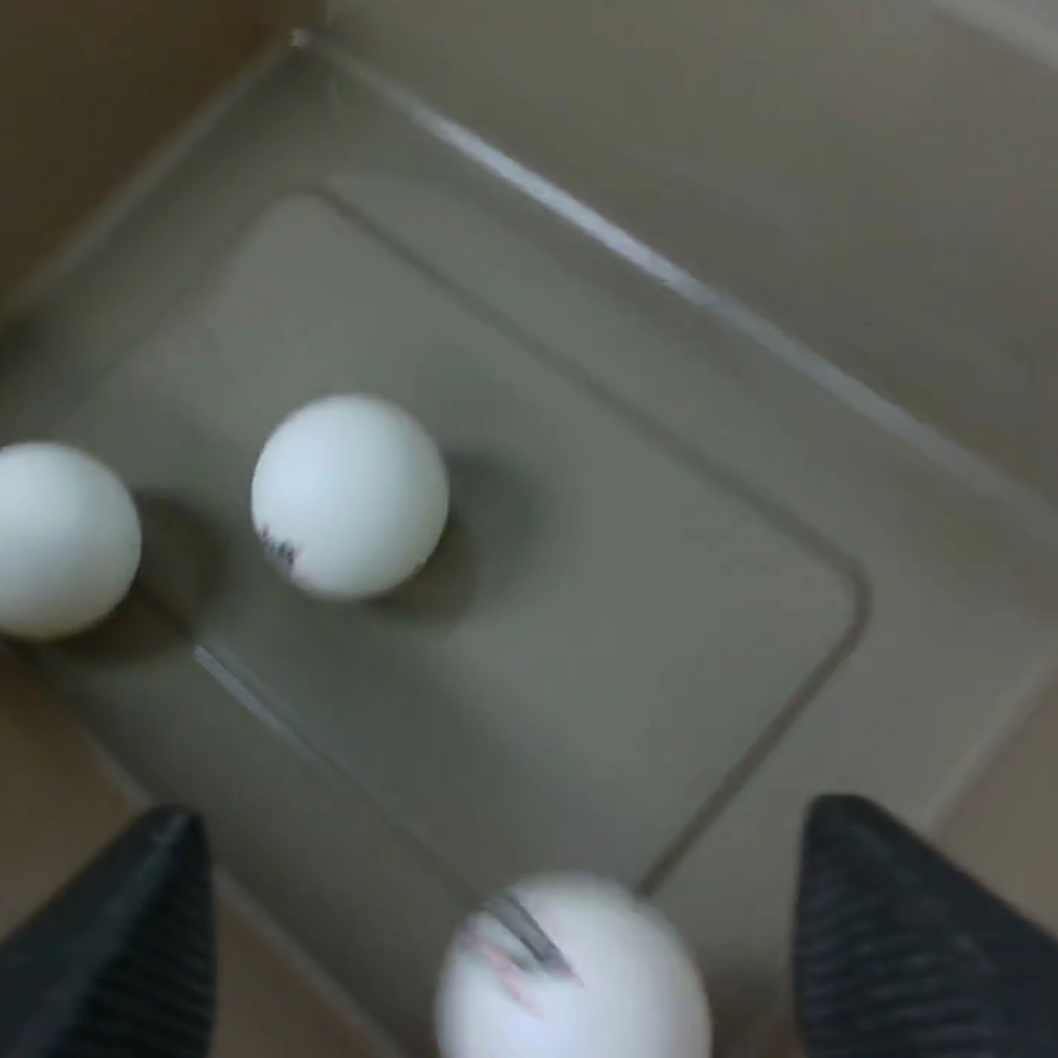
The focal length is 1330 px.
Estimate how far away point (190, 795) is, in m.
0.278
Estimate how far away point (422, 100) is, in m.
0.332
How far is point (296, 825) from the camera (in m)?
0.272
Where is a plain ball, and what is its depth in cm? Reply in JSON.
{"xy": [573, 979], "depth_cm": 20.3}
